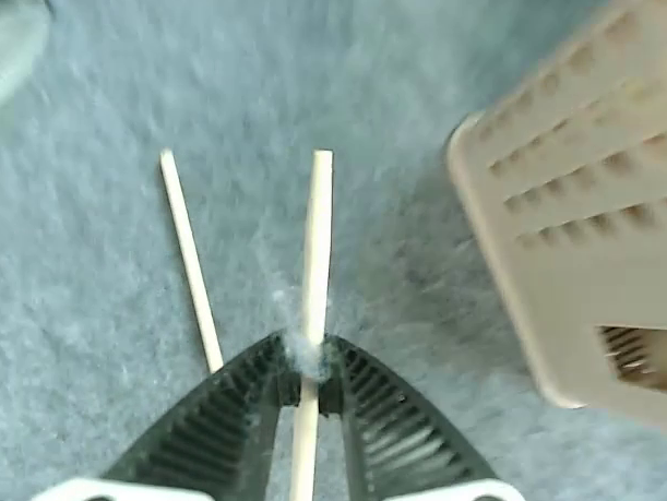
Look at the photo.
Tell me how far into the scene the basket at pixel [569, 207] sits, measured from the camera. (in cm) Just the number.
16.7
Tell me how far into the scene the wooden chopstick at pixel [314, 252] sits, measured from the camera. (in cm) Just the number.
11.9
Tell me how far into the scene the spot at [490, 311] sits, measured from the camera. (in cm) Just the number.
23.1
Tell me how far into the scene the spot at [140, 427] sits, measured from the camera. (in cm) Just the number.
20.3
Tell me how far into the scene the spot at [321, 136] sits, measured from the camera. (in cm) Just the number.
22.6
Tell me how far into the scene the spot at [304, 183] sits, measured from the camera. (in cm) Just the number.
22.3
